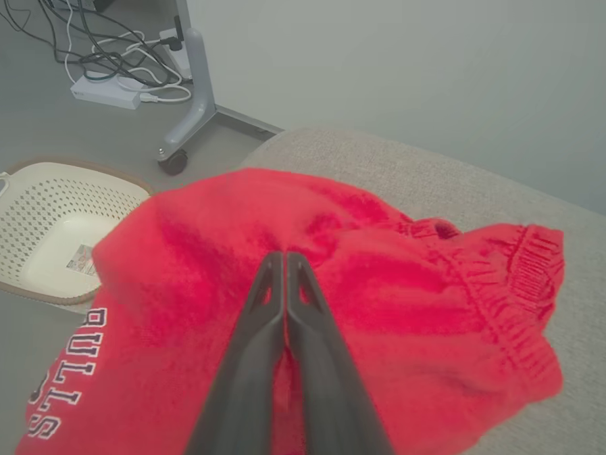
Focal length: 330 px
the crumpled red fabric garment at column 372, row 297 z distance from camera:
5.9 in.
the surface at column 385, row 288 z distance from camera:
6.1 in.
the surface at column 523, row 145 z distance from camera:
20.2 in.
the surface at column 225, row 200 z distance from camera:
6.3 in.
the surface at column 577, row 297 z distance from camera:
9.4 in.
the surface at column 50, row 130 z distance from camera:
29.9 in.
